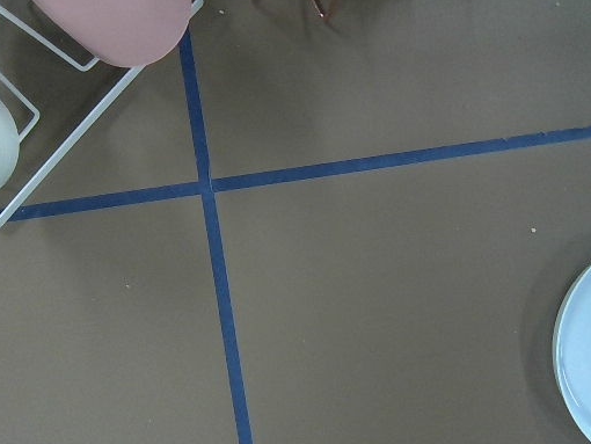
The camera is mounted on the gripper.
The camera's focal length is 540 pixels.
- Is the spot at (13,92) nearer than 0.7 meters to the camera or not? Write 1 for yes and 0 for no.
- 1
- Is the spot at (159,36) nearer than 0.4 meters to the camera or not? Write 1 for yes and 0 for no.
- 1
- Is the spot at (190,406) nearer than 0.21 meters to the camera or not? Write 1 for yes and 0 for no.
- 0
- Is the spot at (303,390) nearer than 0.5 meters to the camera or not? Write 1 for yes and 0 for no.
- 1
